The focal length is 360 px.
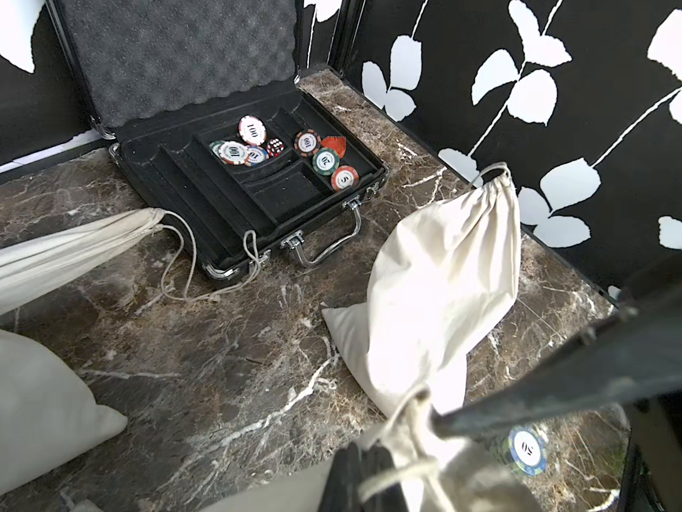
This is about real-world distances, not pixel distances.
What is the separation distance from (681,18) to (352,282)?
1.678 ft

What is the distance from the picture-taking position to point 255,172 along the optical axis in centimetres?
49.6

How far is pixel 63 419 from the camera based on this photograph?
0.262 m

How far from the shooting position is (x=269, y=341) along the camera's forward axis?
1.277 feet

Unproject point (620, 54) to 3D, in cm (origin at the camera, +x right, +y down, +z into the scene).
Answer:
(38.6, -26.0, 48.0)

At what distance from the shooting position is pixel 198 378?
0.352 meters

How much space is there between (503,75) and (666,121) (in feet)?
0.784

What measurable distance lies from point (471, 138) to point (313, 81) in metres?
0.312

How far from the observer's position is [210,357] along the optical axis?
36.5cm

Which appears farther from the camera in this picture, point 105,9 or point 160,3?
point 160,3

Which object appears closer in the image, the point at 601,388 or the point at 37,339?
the point at 601,388

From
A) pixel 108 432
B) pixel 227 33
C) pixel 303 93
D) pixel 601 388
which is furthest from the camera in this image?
pixel 303 93

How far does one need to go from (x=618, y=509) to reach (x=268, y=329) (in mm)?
429

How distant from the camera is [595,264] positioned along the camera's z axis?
64.0 cm

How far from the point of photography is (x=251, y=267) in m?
0.400

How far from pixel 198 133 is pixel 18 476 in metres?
0.372

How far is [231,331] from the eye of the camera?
385 mm

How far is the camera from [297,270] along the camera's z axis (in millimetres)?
446

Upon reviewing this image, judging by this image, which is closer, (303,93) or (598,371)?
(598,371)

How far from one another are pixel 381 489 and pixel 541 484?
1.346 ft

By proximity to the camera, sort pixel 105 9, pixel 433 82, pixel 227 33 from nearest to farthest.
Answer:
pixel 105 9, pixel 227 33, pixel 433 82

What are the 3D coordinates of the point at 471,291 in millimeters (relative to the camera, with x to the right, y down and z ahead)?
(141, 36, 384)

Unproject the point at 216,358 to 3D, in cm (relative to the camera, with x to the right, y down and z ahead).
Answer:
(-12.2, 9.4, 36.6)
